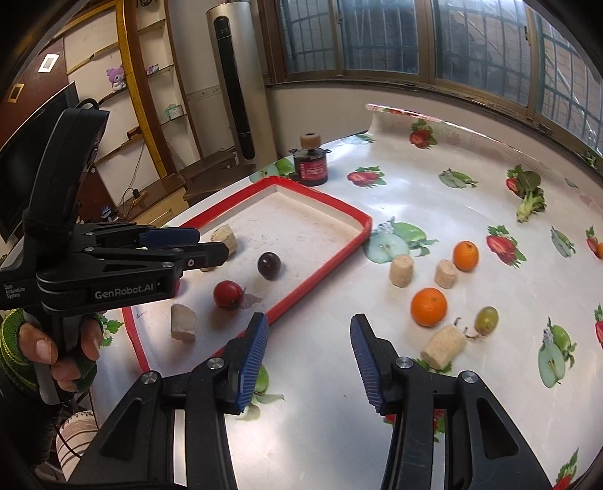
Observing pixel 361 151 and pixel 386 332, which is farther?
pixel 361 151

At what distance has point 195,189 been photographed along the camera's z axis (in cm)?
111.8

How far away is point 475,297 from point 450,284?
0.038m

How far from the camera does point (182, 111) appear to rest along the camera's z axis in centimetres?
142.8

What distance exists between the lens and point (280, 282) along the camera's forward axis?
0.253 meters

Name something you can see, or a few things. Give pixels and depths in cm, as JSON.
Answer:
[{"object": "fruit-print tablecloth", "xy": [415, 211], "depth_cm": 31.8}, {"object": "green grape", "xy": [486, 319], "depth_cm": 16.7}]

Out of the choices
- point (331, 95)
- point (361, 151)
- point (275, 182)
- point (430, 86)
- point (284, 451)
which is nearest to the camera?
point (284, 451)

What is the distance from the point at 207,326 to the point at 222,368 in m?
0.167

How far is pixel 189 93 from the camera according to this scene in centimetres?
146.6

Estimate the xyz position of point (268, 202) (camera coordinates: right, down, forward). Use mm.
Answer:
(-63, -92, 366)

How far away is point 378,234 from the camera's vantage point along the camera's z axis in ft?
0.960

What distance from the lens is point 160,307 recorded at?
24.2 cm

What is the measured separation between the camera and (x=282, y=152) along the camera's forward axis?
7.053 feet

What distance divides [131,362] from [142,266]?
0.187 m

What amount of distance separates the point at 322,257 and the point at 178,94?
6.611 feet

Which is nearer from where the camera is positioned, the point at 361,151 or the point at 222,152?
the point at 361,151

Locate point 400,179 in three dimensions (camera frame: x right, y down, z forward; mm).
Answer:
(172, -147, 386)

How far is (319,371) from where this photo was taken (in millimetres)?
184
